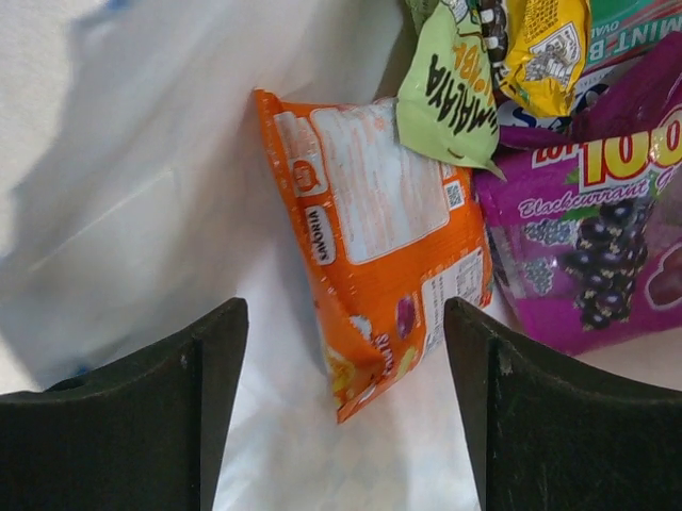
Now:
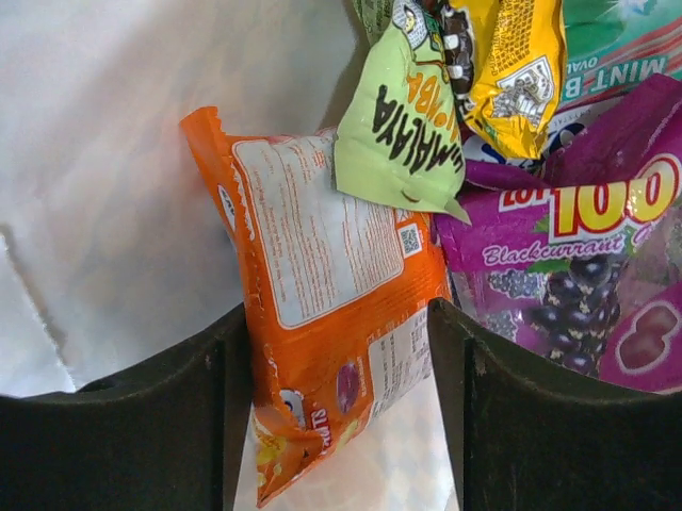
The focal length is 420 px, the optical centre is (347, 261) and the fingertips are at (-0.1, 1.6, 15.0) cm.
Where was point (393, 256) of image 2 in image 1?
[441, 207]
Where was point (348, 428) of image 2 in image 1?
[407, 353]
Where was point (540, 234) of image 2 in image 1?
[571, 185]
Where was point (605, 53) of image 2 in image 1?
[626, 16]
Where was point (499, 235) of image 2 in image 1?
[533, 189]
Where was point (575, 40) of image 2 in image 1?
[598, 7]
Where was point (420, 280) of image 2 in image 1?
[463, 231]
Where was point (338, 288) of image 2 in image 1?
[397, 232]
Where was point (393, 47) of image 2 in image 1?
[442, 21]
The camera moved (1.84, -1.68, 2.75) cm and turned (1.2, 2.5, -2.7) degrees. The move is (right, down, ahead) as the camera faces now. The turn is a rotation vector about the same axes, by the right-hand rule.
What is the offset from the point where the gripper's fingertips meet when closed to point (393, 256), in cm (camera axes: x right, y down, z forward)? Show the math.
In image 1: (441, 207)
Lens distortion: small
Corrected for the turn = (441, 207) rotated by (-1.2, -2.5, 2.7) degrees = (424, 220)
Parallax in y = 220 - 256 = -36 px
Pixels from centre = 220 - 261 = -41 px
Depth = (focal length * move down - pixels from centre * move ahead) / parallax = (420 * (-1.68) - (-41) * 2.75) / (-36) = (-705.6 - (-112.75)) / (-36) = -592.85 / (-36) = 16.5 cm
Right of the camera = (x - centre x) * depth / focal length = (393 - 347) * 16.5 / 420 = 1.8 cm
Down from the camera = (y - centre y) * depth / focal length = (256 - 261) * 16.5 / 420 = -0.2 cm
Offset = (right, down, depth) - fingertips = (1.8, -0.2, 16.5) - (-0.1, 1.6, 15.0) = (1.9, -1.8, 1.5) cm
If I closed now, would that point be between the fingertips? no
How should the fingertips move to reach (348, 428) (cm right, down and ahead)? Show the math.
In image 1: (407, 353)
Lens distortion: small
Corrected for the turn = (407, 353) rotated by (-1.2, -2.5, 2.7) degrees = (384, 364)
Parallax in y = 364 - 428 = -64 px
Pixels from centre = 364 - 261 = 103 px
Depth = (focal length * move down - pixels from centre * move ahead) / parallax = (420 * (-1.68) - 103 * 2.75) / (-64) = (-705.6 - 283.25) / (-64) = -988.85 / (-64) = 15.5 cm
Right of the camera = (x - centre x) * depth / focal length = (348 - 347) * 15.5 / 420 = 0.0 cm
Down from the camera = (y - centre y) * depth / focal length = (428 - 261) * 15.5 / 420 = 6.2 cm
Offset = (right, down, depth) - fingertips = (0.0, 6.2, 15.5) - (-0.1, 1.6, 15.0) = (0.1, 4.6, 0.5) cm
If I closed now, would that point be between the fingertips? no
